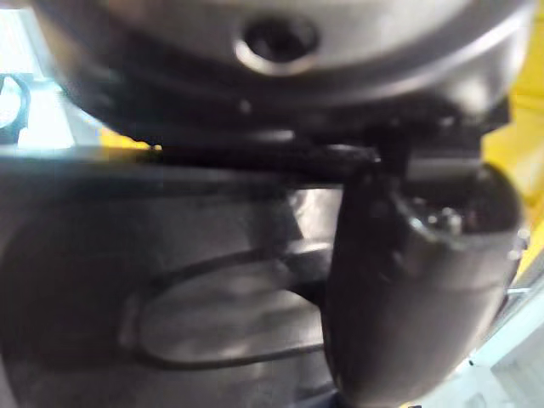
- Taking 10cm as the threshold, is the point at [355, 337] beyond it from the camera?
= nope
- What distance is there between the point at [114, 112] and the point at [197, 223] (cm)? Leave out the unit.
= 3.3
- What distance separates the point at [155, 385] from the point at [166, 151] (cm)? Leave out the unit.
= 7.7
